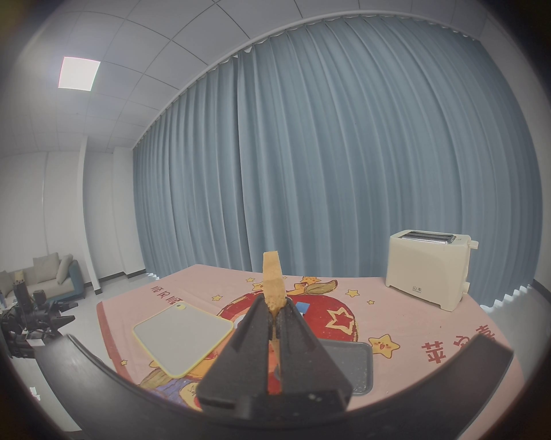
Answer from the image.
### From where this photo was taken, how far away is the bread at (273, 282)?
The depth is 9.0 cm.

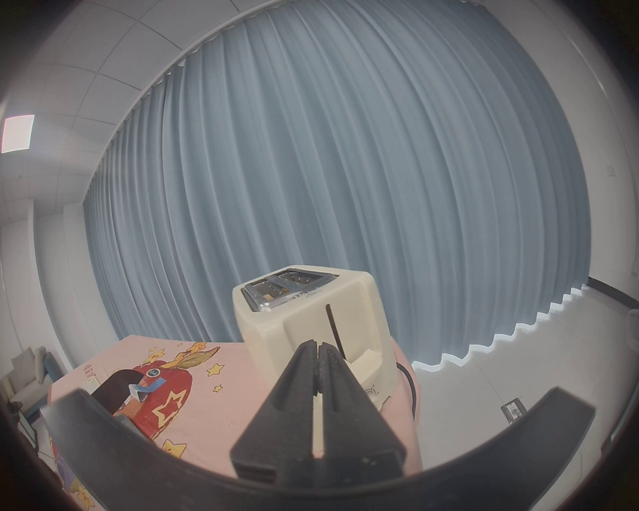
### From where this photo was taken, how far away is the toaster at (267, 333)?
The depth is 10.7 cm.

